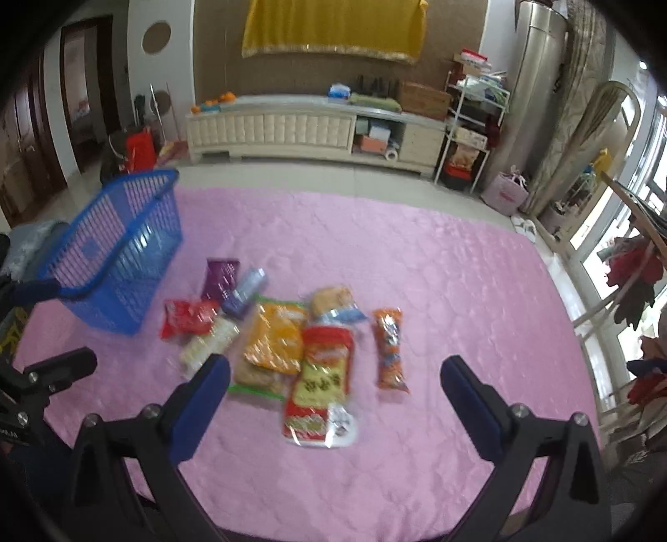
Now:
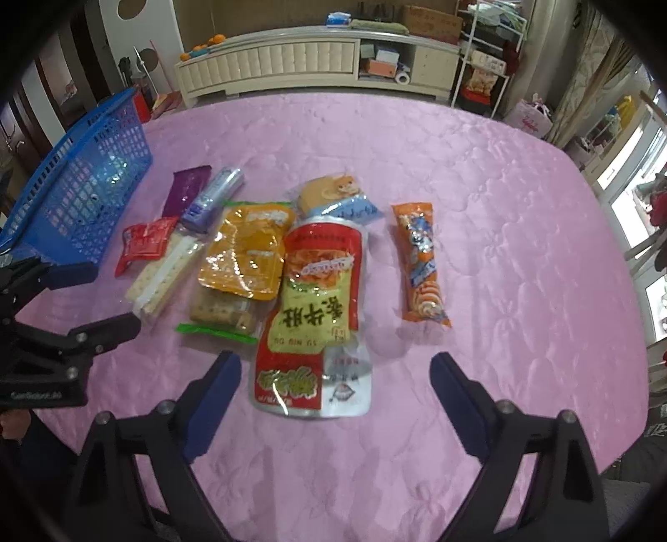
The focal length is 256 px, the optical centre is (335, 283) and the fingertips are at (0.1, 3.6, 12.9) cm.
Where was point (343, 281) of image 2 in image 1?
[341, 364]
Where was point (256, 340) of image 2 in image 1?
[284, 398]
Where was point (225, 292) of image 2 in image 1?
[264, 367]
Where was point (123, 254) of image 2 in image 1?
[167, 321]
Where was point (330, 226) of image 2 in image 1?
[334, 329]
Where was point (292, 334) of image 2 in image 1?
[309, 395]
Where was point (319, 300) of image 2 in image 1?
[326, 375]
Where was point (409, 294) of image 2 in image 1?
[382, 372]
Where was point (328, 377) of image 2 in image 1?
[331, 422]
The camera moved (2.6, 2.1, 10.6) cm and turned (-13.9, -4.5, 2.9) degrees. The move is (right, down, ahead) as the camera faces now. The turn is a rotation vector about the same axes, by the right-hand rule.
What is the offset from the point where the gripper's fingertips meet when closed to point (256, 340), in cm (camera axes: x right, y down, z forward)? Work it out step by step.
In image 1: (284, 398)
Lens distortion: small
Corrected for the turn = (284, 398) rotated by (13.9, 4.5, -2.9) degrees = (312, 330)
Disparity in x = 312 − 256 = 56 px
Pixels from centre = 312 − 335 = -23 px
Depth = (focal length × move right − pixels from centre × move ahead) ÷ disparity = (256 × 2.6 − (-23) × 10.6) ÷ 56 = (665.6 − (-243.8)) ÷ 56 = 909.4 ÷ 56 = 16.2 cm
Right of the camera ≈ -5.3 cm
Down from the camera ≈ 3.8 cm
From the fingertips = (right, down, depth) − fingertips = (-5.3, 3.8, 16.2) − (0.1, 3.6, 12.9) = (-5.4, 0.2, 3.3) cm
Between the fingers? no
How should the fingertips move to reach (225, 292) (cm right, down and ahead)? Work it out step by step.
In image 1: (264, 367)
Lens distortion: small
Corrected for the turn = (264, 367) rotated by (13.9, 4.5, -2.9) degrees = (291, 304)
Disparity in x = 291 − 225 = 66 px
Pixels from centre = 291 − 335 = -44 px
Depth = (focal length × move right − pixels from centre × move ahead) ÷ disparity = (256 × 2.6 − (-44) × 10.6) ÷ 66 = (665.6 − (-466.4)) ÷ 66 = 1132 ÷ 66 = 17.2 cm
Right of the camera ≈ -7.9 cm
Down from the camera ≈ 0.7 cm
From the fingertips = (right, down, depth) − fingertips = (-7.9, 0.7, 17.2) − (0.1, 3.6, 12.9) = (-8.0, -2.9, 4.3) cm
Between the fingers? no
